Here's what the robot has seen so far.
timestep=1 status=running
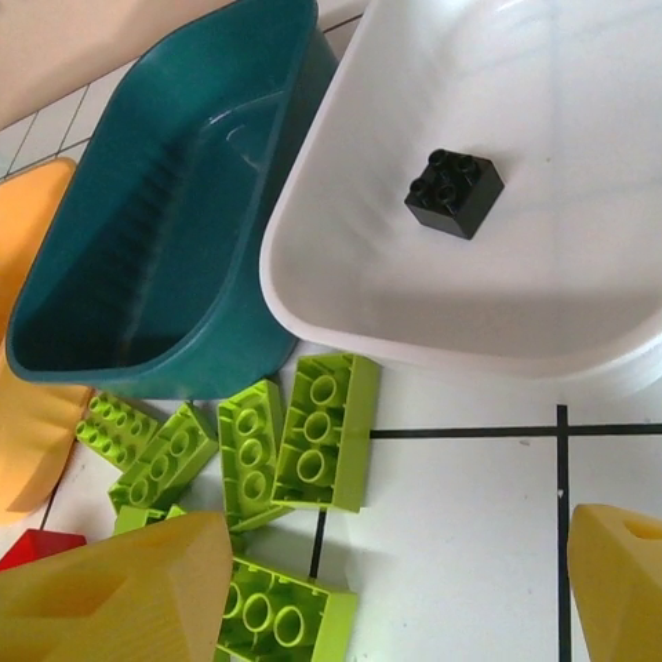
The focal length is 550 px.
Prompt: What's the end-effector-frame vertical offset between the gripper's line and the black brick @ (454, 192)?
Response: 2.4 centimeters up

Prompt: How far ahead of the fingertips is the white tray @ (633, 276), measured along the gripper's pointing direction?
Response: 12.5 centimeters

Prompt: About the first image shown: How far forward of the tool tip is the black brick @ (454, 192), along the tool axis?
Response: 16.9 centimeters

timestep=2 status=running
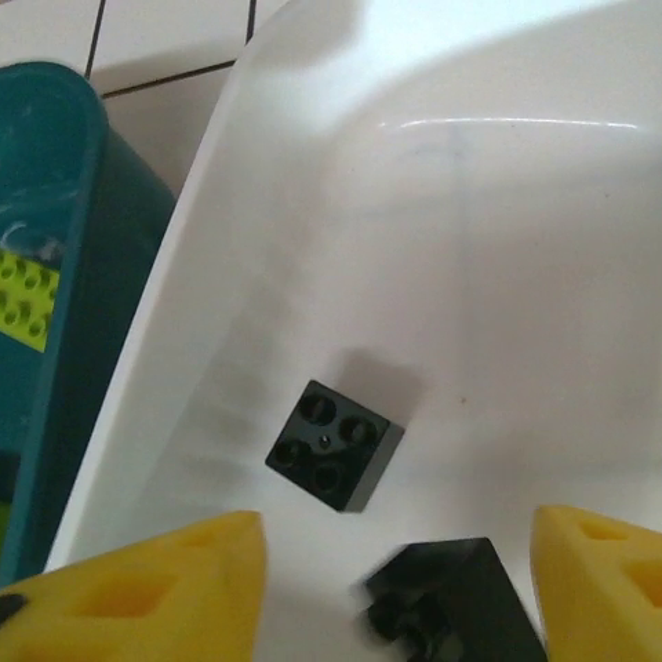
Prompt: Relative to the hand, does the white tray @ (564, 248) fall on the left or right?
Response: right

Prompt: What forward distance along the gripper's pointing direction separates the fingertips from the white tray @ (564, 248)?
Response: 11.4 centimeters

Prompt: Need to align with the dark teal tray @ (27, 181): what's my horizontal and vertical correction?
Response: 17.3 centimeters left and 2.4 centimeters up

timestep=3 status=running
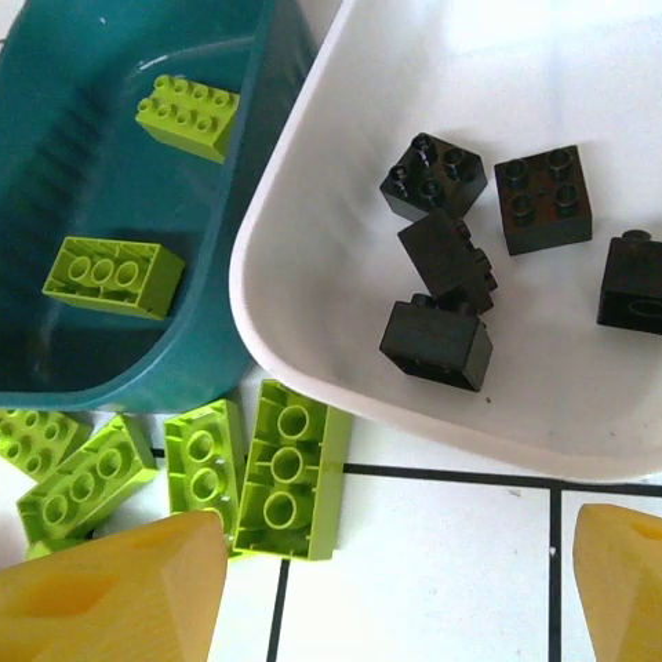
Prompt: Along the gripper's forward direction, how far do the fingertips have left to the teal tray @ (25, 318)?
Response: 18.7 centimeters

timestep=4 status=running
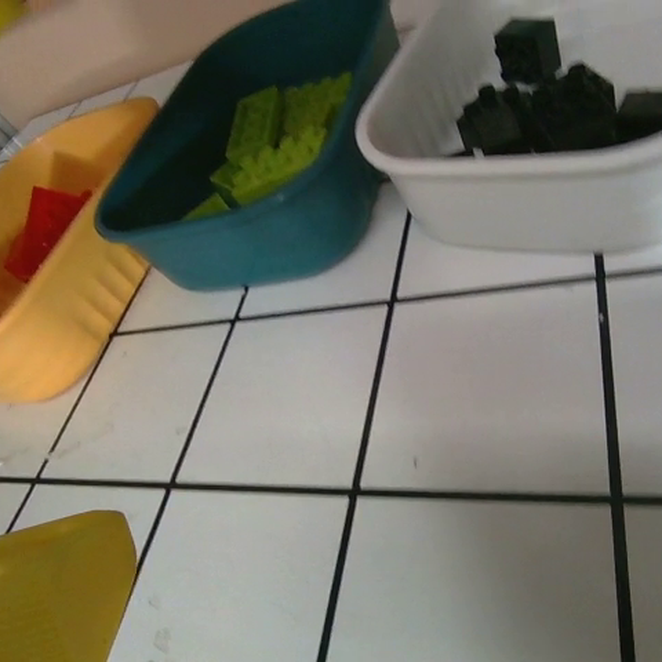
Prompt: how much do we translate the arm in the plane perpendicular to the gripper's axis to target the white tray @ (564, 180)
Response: 6.6 centimeters right and 3.4 centimeters up

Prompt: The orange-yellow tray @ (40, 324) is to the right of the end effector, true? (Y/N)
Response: N

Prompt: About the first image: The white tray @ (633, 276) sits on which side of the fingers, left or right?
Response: right

